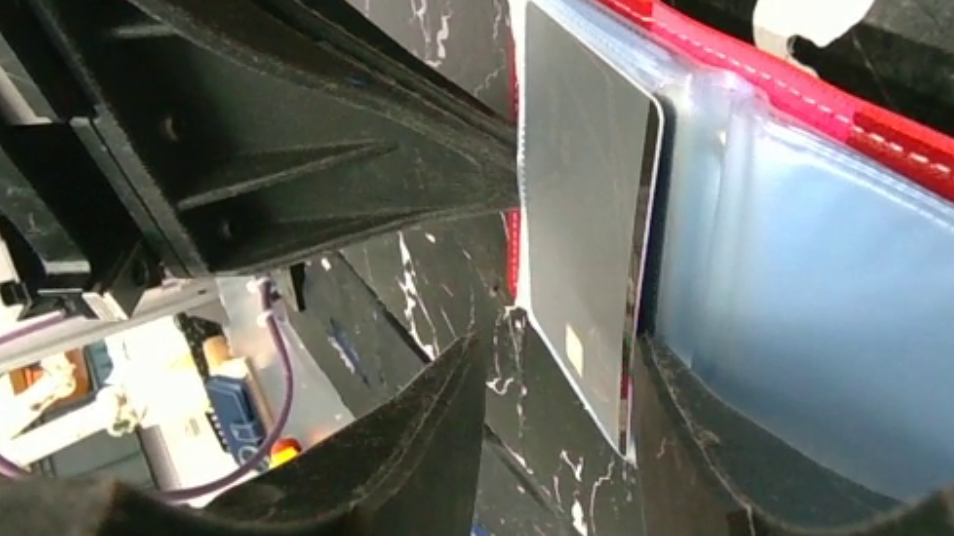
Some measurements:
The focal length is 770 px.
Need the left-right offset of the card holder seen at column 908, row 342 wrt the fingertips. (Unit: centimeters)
right: 4.4
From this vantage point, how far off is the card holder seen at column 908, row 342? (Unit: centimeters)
9.5
